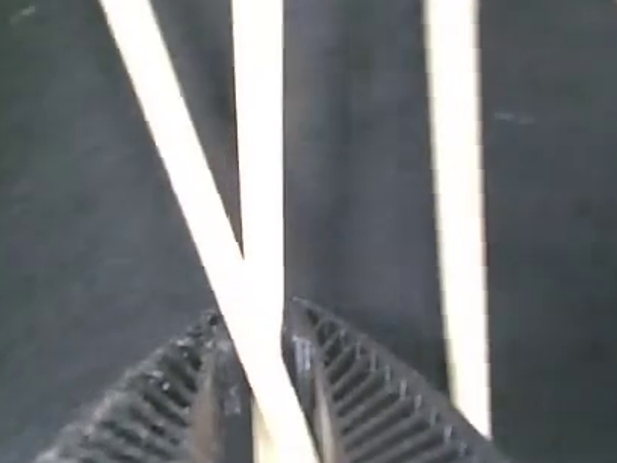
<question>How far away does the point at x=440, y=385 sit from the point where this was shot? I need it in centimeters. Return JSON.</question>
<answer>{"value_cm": 14.5}</answer>
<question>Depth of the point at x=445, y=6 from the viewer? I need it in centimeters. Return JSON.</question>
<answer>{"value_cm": 14.0}</answer>
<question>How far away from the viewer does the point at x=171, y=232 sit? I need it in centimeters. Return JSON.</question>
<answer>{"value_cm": 13.6}</answer>
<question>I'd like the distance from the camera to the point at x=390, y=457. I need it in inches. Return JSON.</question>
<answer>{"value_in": 3.6}</answer>
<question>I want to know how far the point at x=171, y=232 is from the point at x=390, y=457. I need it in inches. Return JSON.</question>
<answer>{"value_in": 2.6}</answer>
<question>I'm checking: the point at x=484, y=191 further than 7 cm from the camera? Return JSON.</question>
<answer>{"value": true}</answer>
